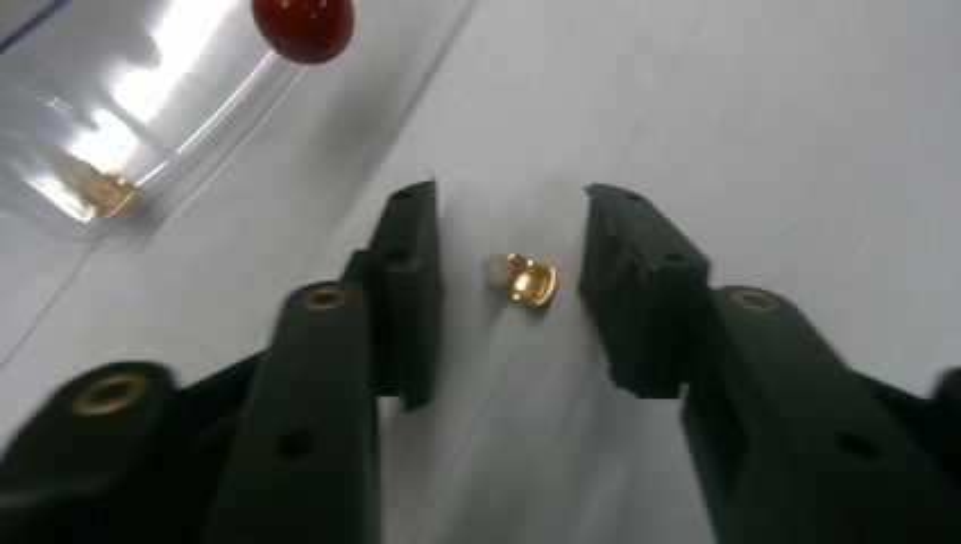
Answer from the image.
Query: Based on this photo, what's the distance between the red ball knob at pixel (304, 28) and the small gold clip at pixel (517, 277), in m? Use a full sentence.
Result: The distance of the red ball knob at pixel (304, 28) from the small gold clip at pixel (517, 277) is about 0.062 m.
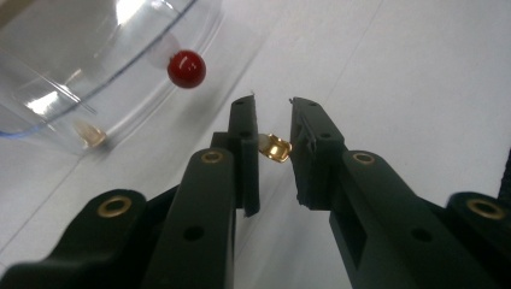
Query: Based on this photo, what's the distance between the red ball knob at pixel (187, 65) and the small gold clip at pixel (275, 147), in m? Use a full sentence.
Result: The distance of the red ball knob at pixel (187, 65) from the small gold clip at pixel (275, 147) is about 0.053 m.
